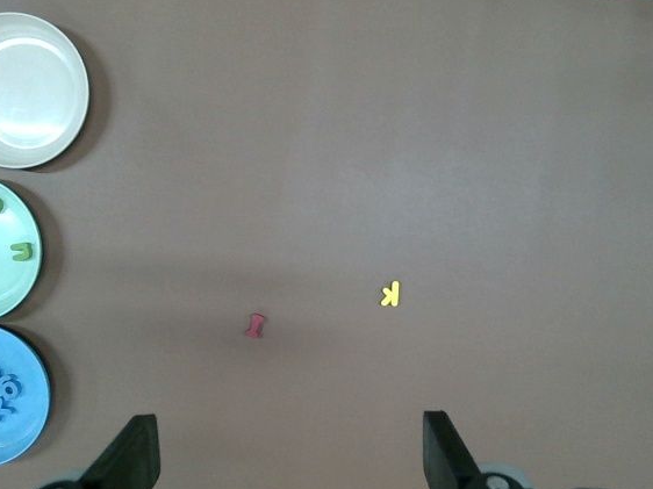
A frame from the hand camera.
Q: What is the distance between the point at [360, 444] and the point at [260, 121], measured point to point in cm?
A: 46.0
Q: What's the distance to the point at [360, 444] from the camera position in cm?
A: 61.1
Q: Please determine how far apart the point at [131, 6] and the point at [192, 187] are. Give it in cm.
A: 25.5
